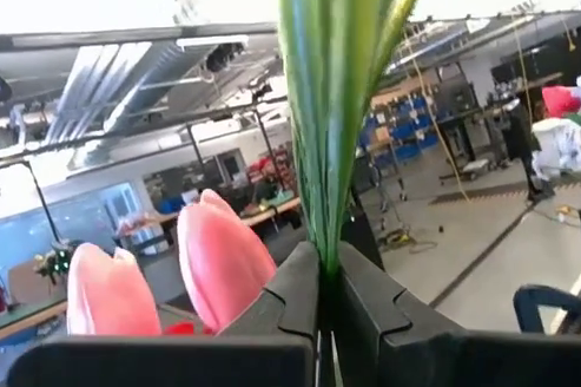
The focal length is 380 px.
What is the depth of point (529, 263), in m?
2.538
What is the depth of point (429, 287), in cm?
276.2
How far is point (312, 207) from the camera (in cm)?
9.7
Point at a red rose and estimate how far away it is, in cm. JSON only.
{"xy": [561, 103], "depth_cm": 47.8}
